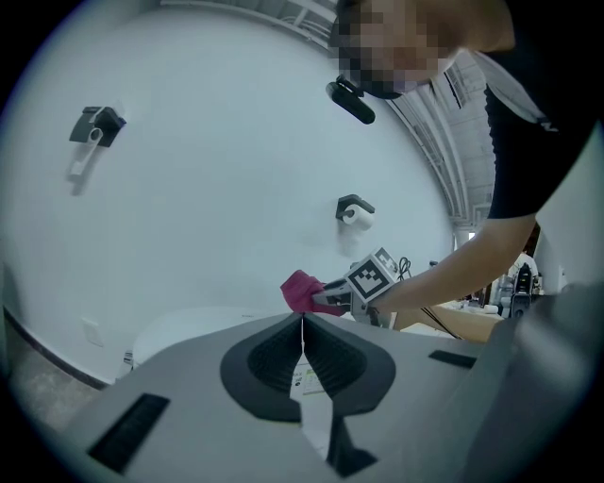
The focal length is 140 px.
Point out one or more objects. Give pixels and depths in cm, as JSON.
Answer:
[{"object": "cloth", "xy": [300, 290], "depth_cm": 33.7}]

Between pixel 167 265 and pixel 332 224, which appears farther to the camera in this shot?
pixel 332 224

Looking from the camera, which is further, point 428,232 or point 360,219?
point 428,232

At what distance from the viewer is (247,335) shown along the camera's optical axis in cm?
6.9

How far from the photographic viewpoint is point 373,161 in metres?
0.800

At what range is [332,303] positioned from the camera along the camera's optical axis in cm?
29.1

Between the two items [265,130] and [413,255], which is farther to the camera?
[413,255]

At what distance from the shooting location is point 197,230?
1.242 ft

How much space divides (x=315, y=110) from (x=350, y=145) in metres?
0.272

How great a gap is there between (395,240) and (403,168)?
0.717 metres

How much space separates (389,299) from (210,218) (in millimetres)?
505

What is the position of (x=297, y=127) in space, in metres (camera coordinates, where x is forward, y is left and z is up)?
(0.538, 0.009, 0.514)

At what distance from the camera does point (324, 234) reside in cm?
60.0

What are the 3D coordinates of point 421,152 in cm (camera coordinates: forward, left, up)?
(141.8, -168.0, 124.9)

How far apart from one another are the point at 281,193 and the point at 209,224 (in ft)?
0.884

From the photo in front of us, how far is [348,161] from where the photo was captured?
684mm

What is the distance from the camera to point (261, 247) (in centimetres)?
47.6

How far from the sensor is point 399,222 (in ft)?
3.107
